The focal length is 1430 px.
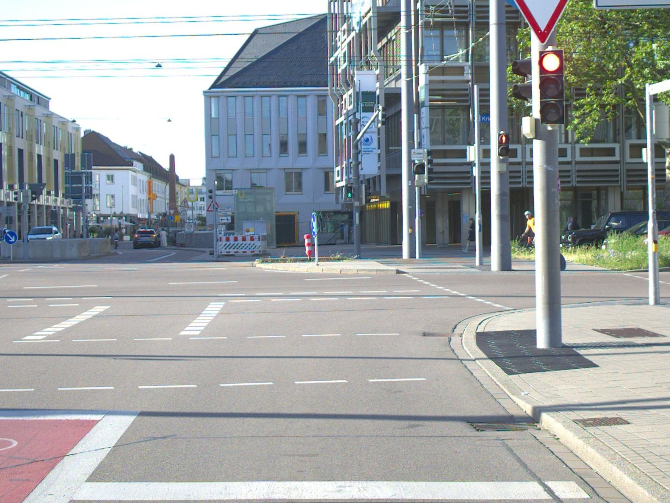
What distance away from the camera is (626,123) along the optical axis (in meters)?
72.0

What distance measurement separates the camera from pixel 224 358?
15373mm

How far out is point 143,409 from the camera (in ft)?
37.4

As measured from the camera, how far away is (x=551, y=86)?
62421mm

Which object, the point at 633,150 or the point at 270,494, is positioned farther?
the point at 633,150

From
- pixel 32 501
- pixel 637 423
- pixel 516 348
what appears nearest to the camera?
pixel 32 501

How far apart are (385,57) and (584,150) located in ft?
37.4

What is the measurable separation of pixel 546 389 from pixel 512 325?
272 inches

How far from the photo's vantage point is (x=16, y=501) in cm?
755

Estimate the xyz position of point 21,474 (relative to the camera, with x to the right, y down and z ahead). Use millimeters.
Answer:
(-1826, 1290, 8399)

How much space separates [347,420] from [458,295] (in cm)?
1599

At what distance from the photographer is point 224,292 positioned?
2791 cm

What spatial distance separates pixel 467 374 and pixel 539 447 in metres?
4.21

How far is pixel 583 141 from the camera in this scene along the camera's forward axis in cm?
7196

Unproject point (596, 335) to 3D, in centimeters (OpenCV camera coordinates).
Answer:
(325, 104, 1780)

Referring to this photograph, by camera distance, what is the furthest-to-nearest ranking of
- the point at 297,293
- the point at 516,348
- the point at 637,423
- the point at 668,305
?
the point at 297,293
the point at 668,305
the point at 516,348
the point at 637,423

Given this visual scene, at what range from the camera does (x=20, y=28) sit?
3819 centimetres

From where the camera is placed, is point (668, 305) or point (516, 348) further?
point (668, 305)

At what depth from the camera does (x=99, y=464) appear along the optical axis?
8753 millimetres

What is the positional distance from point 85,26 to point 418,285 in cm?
1373

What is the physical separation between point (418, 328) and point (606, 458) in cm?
1017

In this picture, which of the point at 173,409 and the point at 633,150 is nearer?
the point at 173,409

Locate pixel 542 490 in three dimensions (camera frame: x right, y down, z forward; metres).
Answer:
(1.15, 1.32, 7.97)
